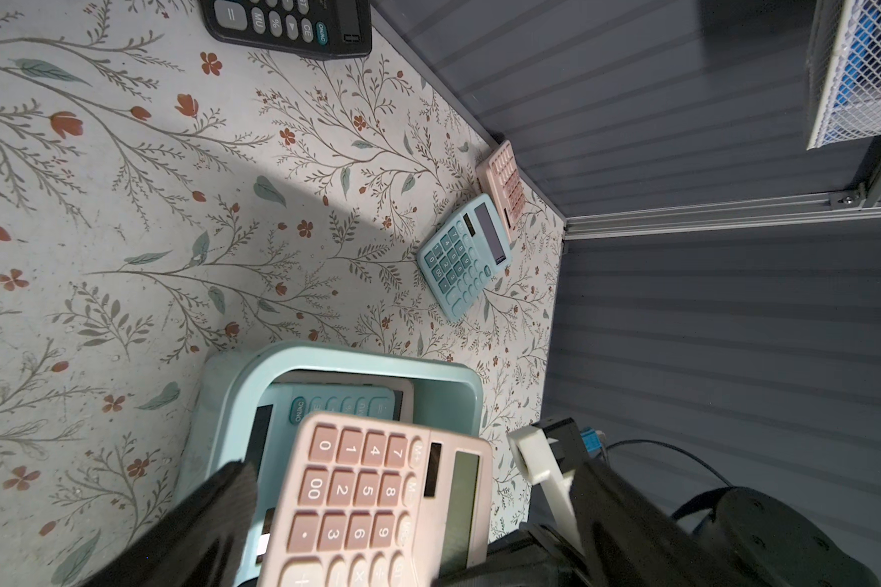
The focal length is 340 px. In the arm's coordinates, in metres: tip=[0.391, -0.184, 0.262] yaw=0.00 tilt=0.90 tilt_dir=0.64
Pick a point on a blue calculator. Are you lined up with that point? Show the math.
Blue calculator: pixel (464, 254)
Spot straight below the gripper: (263, 399)
Offset right in the image ≈ 0.327 m
Offset up in the image ≈ 0.099 m
Image right, in the arm's axes = (cos(yaw), sin(yaw)) = (cos(0.00), sin(0.00)) = (1.000, 0.000)
Image up, in the arm's axes = (-sin(yaw), cos(yaw)) = (0.000, 1.000)
Move = offset right × image right + offset up × image up = 0.327 × (1.000, 0.000) + 0.099 × (0.000, 1.000) = (0.327, 0.099) m
New position = tip + move = (0.391, -0.184) + (0.327, 0.099) = (0.718, -0.085) m
Distance to move = √(0.327² + 0.099²) = 0.342 m
Lined up (within 0.02 m)? 0.342 ≥ 0.02, so no
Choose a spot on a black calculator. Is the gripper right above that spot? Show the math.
Black calculator: pixel (304, 20)
Spot straight below the gripper: (263, 399)
Offset right in the image ≈ 0.078 m
Offset up in the image ≈ 0.277 m
Image right, in the arm's axes = (cos(yaw), sin(yaw)) = (cos(0.00), sin(0.00)) = (1.000, 0.000)
Image up, in the arm's axes = (-sin(yaw), cos(yaw)) = (0.000, 1.000)
Move = offset right × image right + offset up × image up = 0.078 × (1.000, 0.000) + 0.277 × (0.000, 1.000) = (0.078, 0.277) m
New position = tip + move = (0.391, -0.184) + (0.078, 0.277) = (0.469, 0.093) m
Distance to move = √(0.078² + 0.277²) = 0.288 m
Lined up (within 0.02 m)? 0.288 ≥ 0.02, so no
